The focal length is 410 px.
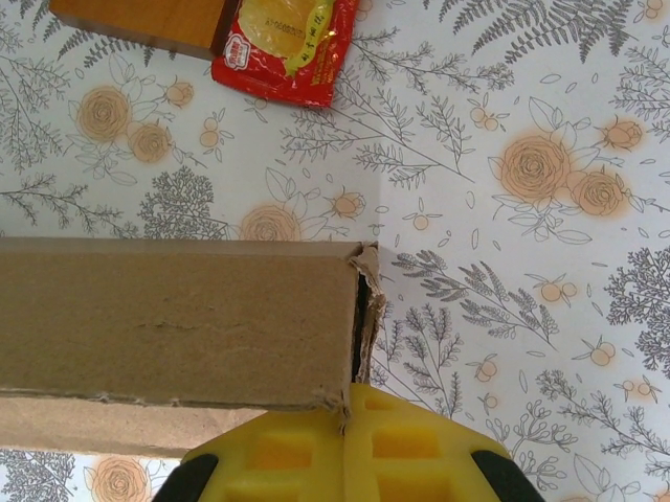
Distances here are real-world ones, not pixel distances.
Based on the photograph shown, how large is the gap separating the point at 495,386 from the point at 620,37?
23.0 centimetres

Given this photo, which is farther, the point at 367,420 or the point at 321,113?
the point at 321,113

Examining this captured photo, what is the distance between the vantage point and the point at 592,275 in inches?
9.70

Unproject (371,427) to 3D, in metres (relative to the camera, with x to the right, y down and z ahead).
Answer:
(0.006, 0.031, 0.071)

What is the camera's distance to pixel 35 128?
0.29m

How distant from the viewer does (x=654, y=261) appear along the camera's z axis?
0.797ft

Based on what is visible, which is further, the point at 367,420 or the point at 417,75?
the point at 417,75

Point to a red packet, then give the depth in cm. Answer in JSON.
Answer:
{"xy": [288, 37], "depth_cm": 25.5}

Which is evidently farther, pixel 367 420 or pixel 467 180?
pixel 467 180

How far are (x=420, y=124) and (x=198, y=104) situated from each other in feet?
0.49

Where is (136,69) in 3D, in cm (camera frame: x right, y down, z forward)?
(-14.1, -12.7, 28.3)

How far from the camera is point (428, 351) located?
0.25 metres

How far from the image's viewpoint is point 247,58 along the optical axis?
0.26 meters

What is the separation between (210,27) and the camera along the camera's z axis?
0.851 ft

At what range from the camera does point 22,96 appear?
29.1 cm

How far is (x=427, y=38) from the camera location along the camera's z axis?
0.864ft

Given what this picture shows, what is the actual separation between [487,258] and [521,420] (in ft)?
0.33

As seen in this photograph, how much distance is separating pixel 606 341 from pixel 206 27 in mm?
316
